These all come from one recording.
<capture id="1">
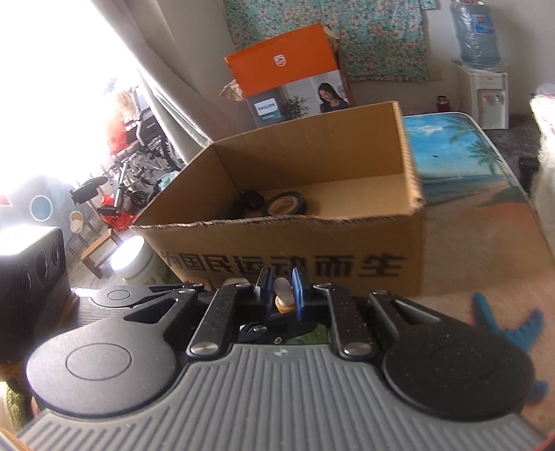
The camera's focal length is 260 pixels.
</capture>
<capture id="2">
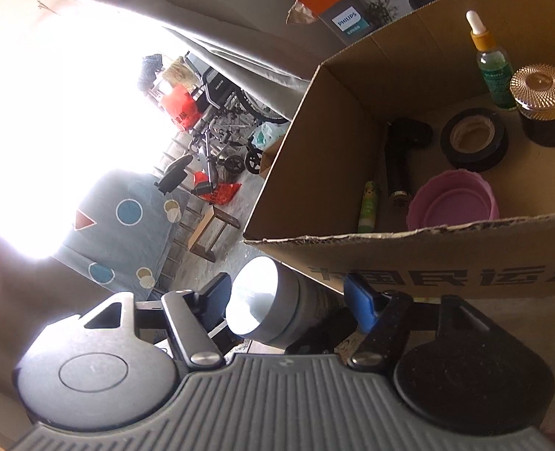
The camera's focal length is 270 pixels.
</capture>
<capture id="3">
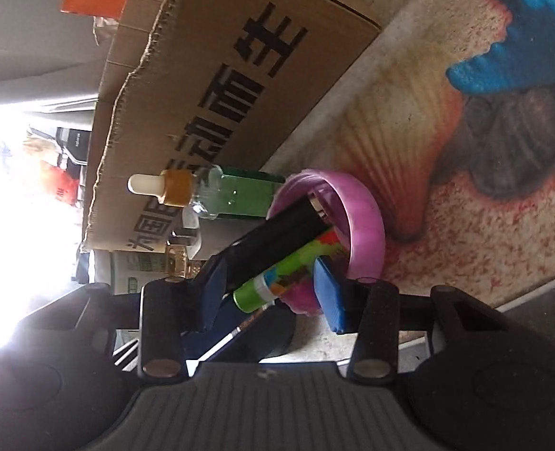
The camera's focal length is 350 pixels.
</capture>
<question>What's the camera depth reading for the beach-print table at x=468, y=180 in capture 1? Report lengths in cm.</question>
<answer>The camera is separated from the beach-print table at x=468, y=180 in capture 1 by 29.8 cm.</answer>
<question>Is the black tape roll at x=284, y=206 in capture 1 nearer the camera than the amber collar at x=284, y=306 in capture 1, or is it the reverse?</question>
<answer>Of the two, the black tape roll at x=284, y=206 in capture 1 and the amber collar at x=284, y=306 in capture 1, the one nearest the camera is the amber collar.</answer>
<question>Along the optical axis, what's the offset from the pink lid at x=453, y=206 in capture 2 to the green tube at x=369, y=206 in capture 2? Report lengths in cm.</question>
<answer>The depth of the green tube at x=369, y=206 in capture 2 exceeds that of the pink lid at x=453, y=206 in capture 2 by 7.2 cm.</answer>
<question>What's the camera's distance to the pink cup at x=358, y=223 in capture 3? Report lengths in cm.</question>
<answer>The camera sees the pink cup at x=358, y=223 in capture 3 at a depth of 14.9 cm.</answer>
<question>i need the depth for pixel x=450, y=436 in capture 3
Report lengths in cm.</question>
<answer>The scene depth at pixel x=450, y=436 in capture 3 is 4.3 cm.</answer>
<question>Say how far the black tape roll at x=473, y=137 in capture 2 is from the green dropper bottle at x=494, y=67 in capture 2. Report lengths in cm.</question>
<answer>In the real scene, the black tape roll at x=473, y=137 in capture 2 and the green dropper bottle at x=494, y=67 in capture 2 are separated by 7.0 cm, point to point.</answer>
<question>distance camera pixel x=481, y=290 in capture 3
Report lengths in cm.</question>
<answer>Relative to the camera, pixel x=481, y=290 in capture 3 sits at a depth of 12.3 cm.</answer>
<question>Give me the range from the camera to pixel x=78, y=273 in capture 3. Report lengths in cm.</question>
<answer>The distance between the lens and pixel x=78, y=273 in capture 3 is 177.1 cm.</answer>
